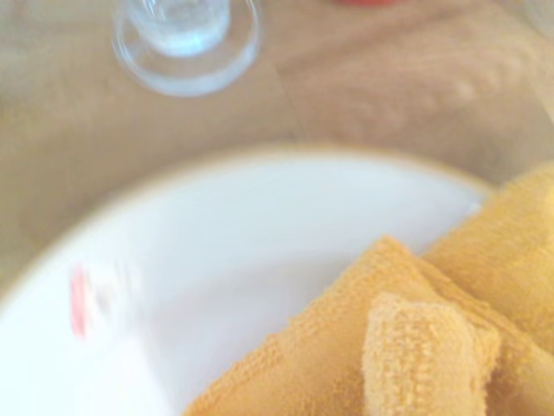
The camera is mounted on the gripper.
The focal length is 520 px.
The distance from the camera to point (x=385, y=127) is 8.9 inches.
From the lens, point (x=91, y=190) is about 8.8 inches away.
The Euclidean distance from point (x=385, y=127) to point (x=298, y=142) measures 1.5 inches.
The distance from the camera to point (x=201, y=139) is 9.0 inches.
Along the camera's viewing axis, point (x=45, y=90) is 9.4 inches out.
Point (x=31, y=103) is at a depth of 9.3 inches.
The distance between the lens and point (x=86, y=15) is 9.8 inches.
